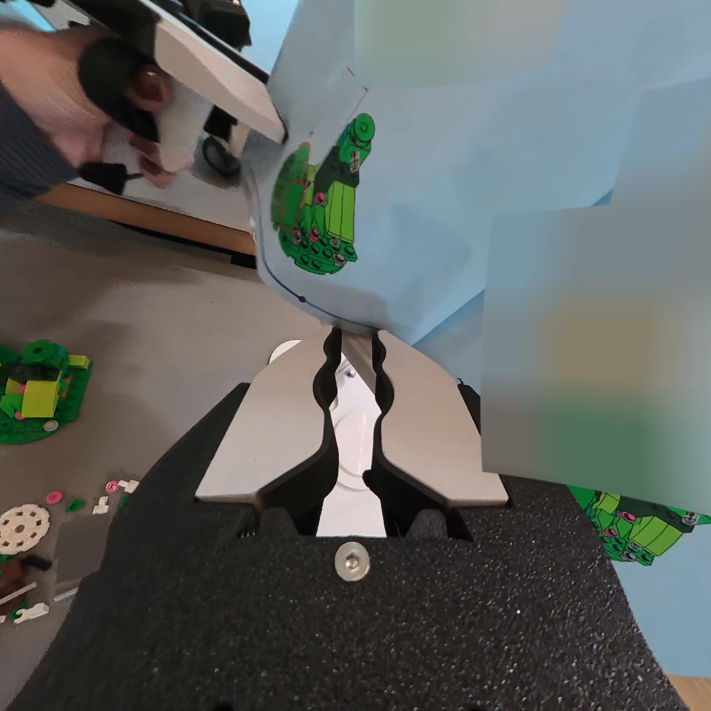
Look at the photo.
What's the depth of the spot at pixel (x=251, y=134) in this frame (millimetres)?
Roughly 156 mm.
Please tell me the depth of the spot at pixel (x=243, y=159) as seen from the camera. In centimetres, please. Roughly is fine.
Roughly 16 cm.
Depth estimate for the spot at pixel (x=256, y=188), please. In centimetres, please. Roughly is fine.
Roughly 15 cm.
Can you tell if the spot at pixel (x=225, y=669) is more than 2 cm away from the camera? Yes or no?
Yes.
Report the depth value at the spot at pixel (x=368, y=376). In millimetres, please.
Roughly 147 mm.
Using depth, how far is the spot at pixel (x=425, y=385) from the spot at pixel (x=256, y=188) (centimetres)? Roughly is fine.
Roughly 13 cm.
